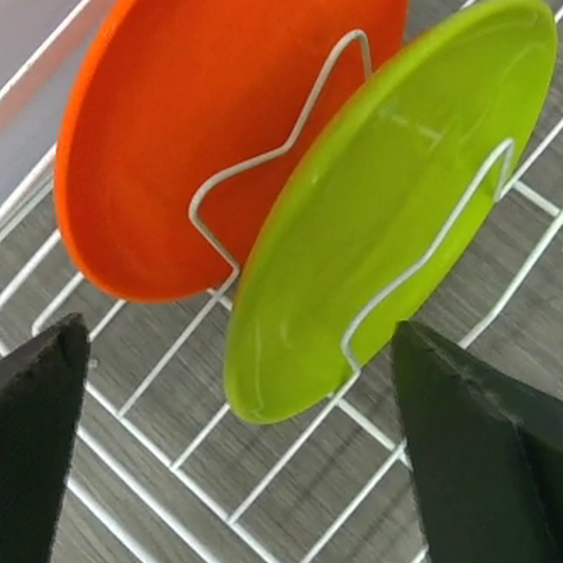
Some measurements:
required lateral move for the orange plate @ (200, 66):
left
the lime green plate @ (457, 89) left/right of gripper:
right
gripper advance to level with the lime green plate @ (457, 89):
6.3 cm
